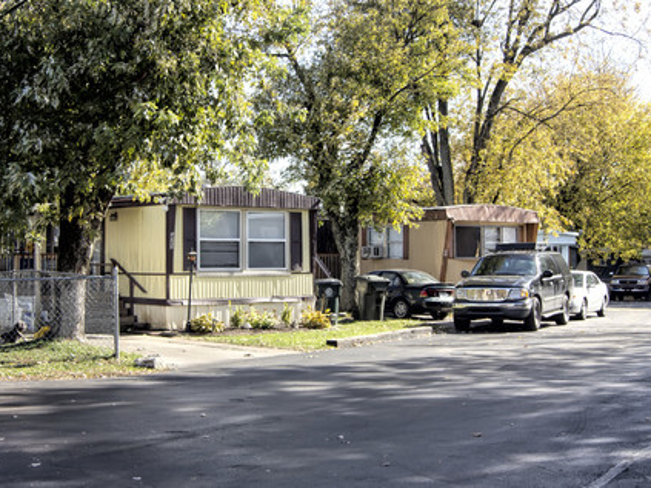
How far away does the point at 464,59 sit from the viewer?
23089 mm

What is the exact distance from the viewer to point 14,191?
34.8 feet

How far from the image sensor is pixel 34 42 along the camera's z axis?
1160cm

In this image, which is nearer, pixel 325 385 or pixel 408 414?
pixel 408 414

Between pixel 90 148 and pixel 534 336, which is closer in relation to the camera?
pixel 90 148

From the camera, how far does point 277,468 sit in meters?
5.71

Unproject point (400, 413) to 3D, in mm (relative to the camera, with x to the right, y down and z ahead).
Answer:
(811, 1836, 7887)

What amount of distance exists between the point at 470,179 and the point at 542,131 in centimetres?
369

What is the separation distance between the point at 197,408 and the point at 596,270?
39.7m

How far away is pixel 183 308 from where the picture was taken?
16.2m

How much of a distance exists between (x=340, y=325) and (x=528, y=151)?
14.3 metres

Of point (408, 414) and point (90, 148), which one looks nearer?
point (408, 414)

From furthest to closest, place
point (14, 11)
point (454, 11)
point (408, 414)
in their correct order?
point (454, 11) → point (14, 11) → point (408, 414)

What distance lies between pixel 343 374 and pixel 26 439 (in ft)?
17.2

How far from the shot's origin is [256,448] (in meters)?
6.35

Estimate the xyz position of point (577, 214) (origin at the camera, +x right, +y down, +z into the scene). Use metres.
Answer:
(13.26, -1.54, 39.06)

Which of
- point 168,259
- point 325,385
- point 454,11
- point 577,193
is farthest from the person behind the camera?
point 577,193

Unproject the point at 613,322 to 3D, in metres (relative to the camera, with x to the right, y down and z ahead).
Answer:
(8.22, 2.25, 21.29)

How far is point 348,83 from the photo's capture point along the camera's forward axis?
66.0 feet

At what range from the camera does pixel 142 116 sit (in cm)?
1066

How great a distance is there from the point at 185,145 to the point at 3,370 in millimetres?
4451

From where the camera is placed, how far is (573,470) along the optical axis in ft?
18.8

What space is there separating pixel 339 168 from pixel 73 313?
30.6 feet
